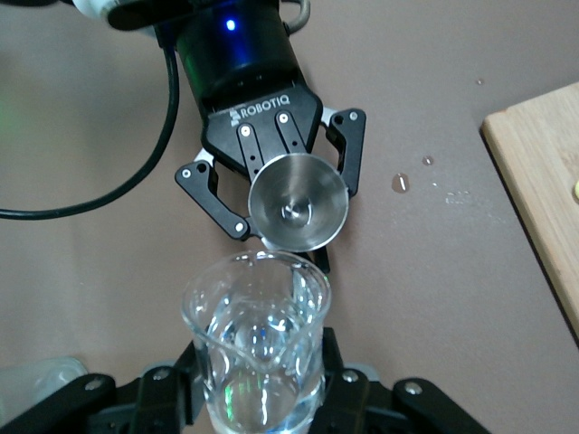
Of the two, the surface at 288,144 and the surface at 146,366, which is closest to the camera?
The surface at 288,144.
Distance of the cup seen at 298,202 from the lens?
17.1cm.
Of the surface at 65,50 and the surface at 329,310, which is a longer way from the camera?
The surface at 65,50.
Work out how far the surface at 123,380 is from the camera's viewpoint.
32.8cm.
